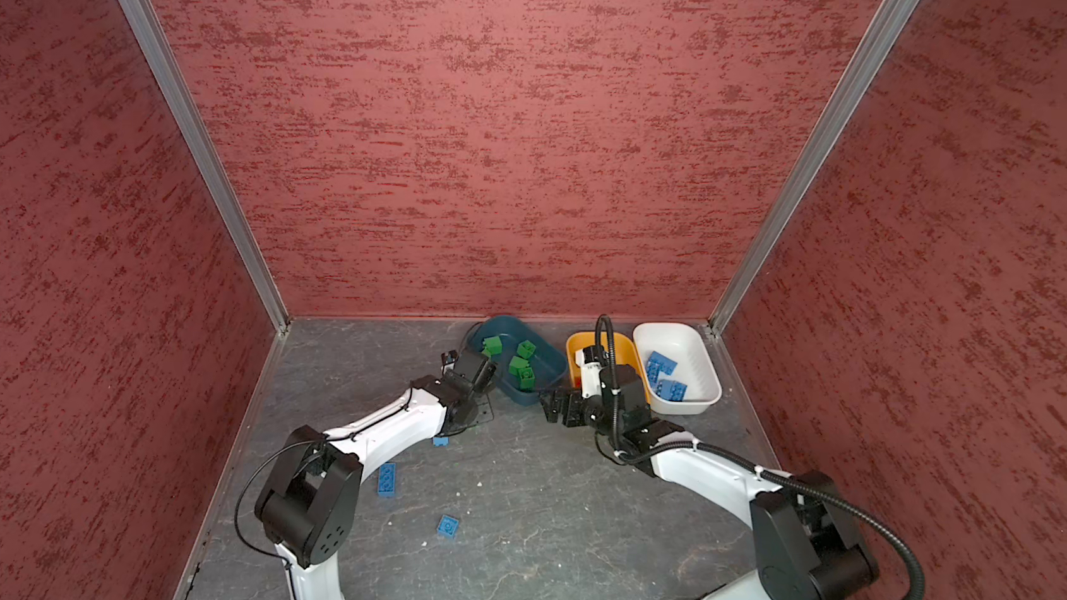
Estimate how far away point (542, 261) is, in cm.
111.6
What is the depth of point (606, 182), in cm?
95.4
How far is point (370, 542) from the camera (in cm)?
87.2
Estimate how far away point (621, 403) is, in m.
0.698
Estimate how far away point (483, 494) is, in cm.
93.0
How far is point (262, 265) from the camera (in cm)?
113.4
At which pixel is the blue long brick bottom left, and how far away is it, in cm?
(447, 525), 87.5 cm
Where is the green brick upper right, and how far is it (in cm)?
(518, 366), 110.6 cm
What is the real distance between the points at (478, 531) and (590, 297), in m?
0.664
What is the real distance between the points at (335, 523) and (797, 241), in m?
1.052
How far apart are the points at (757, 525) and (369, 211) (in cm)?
91.4
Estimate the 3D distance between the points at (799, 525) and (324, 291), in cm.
110.6
